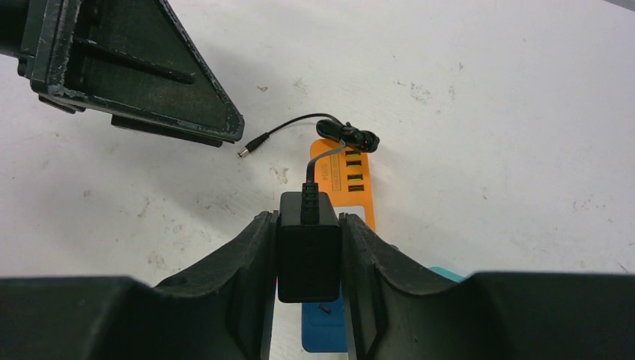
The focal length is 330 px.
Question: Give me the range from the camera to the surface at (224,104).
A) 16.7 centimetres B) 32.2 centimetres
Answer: A

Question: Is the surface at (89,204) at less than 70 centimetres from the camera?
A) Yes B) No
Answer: A

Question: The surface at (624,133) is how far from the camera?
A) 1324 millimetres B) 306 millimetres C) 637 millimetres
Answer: B

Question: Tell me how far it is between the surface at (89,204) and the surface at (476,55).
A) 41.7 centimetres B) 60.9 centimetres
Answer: A

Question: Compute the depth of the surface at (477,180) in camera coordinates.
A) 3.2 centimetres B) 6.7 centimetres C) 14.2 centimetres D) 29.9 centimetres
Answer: D

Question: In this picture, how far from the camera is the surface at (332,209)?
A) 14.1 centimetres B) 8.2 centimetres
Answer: A

